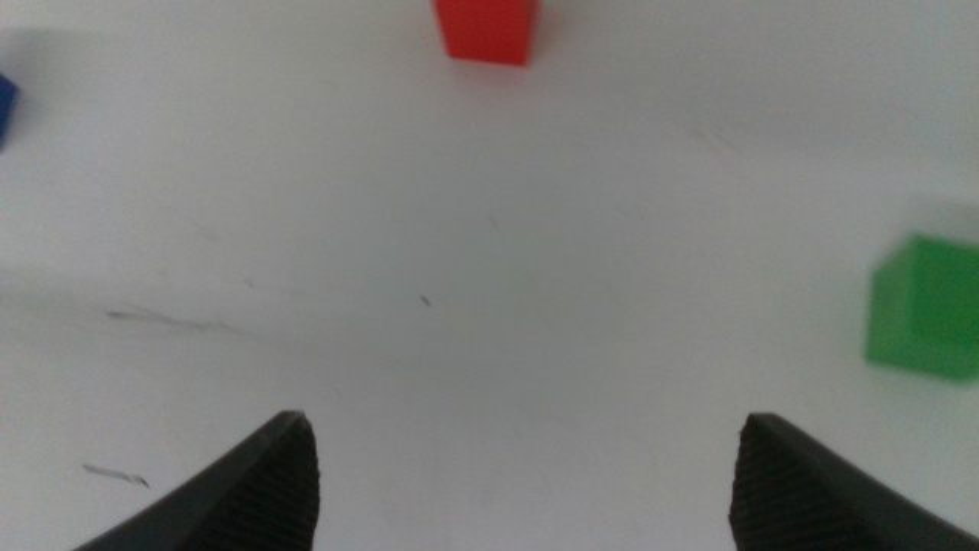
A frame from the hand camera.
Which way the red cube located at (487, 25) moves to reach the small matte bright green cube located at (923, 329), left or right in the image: right.
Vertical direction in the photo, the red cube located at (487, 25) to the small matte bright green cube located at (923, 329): down.
